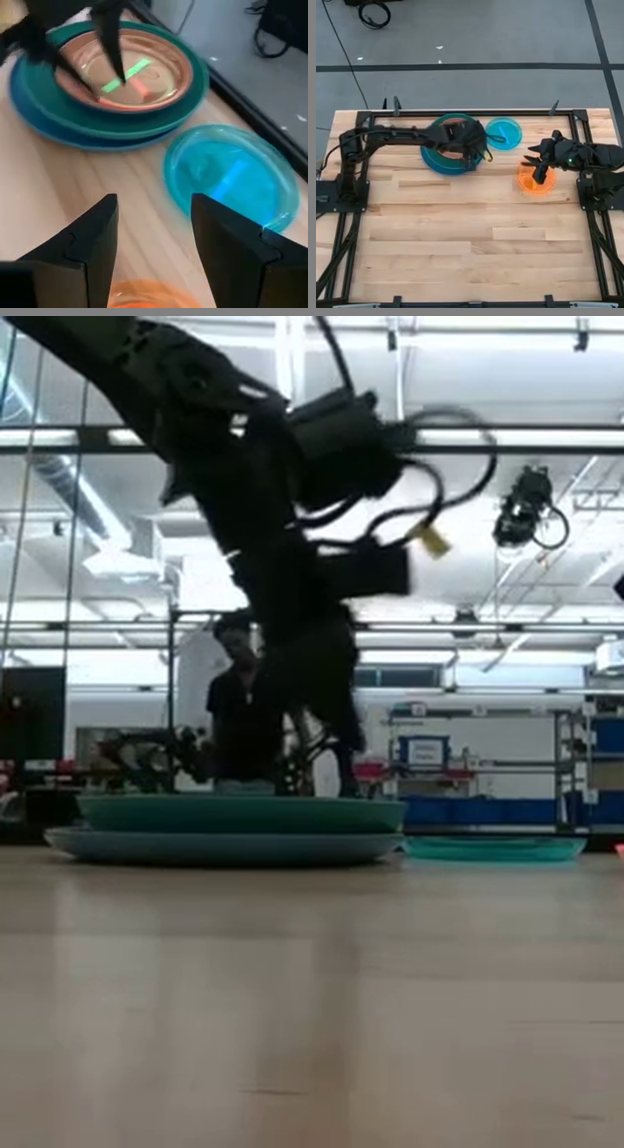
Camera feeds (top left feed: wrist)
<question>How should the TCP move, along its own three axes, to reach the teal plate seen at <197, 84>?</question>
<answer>Right 0.079 m, up 0.014 m and forward 0.298 m</answer>
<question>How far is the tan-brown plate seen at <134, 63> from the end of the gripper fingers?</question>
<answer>0.341 m</answer>
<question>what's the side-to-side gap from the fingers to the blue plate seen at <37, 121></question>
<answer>Left 0.123 m</answer>
